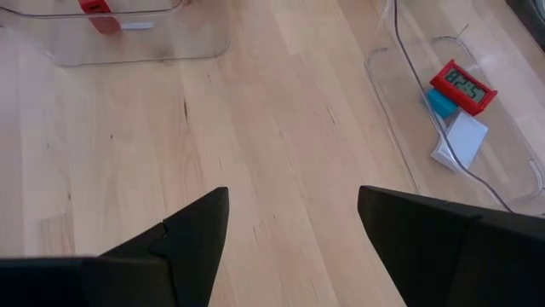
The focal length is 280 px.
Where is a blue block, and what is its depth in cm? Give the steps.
Location: (444, 106)
Edge pixels: (427, 92), (452, 114)
Size in the image = √((452 - 427)² + (114 - 92)²) = 33 px
Real size ≈ 3.7 cm
Distance from the camera = focal length · real size / size in the image = 280 · 3.7 / 33 = 31.4 cm
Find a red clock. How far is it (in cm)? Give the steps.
Location: (461, 88)
Edge pixels: (440, 71), (487, 105)
Size in the image = √((487 - 440)² + (105 - 71)²) = 58 px
Real size ≈ 6.3 cm
Distance from the camera = focal length · real size / size in the image = 280 · 6.3 / 58 = 30.4 cm
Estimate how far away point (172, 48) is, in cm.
35.9
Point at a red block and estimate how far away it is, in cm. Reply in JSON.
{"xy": [108, 22], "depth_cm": 35.6}
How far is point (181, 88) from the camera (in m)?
0.34
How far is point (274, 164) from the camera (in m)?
0.31
